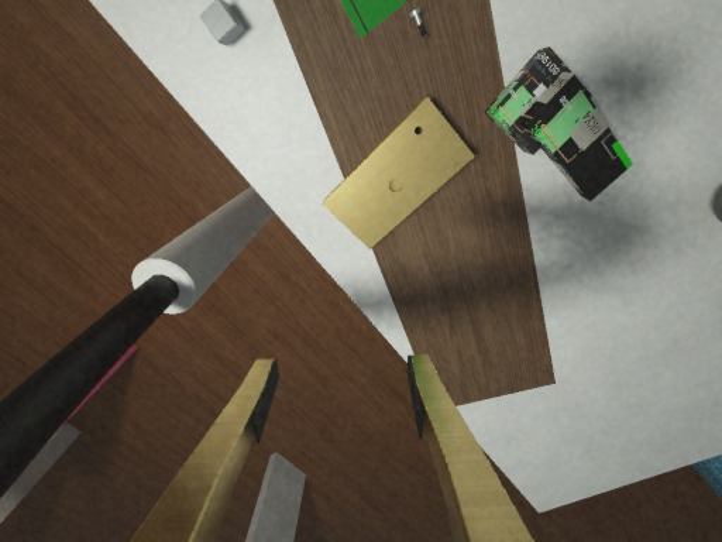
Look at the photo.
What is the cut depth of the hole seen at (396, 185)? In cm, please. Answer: 0.7
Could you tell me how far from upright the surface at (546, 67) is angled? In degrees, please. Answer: 90
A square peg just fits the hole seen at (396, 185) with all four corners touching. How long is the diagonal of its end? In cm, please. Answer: 1.7
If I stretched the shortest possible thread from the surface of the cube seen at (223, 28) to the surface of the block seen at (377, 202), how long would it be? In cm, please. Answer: 17.8
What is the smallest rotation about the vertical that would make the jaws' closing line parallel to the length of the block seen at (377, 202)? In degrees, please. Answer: 43
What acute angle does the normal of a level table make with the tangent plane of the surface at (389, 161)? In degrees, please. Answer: 90
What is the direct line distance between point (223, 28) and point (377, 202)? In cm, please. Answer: 23.0
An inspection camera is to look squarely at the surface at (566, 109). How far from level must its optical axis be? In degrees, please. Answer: 75
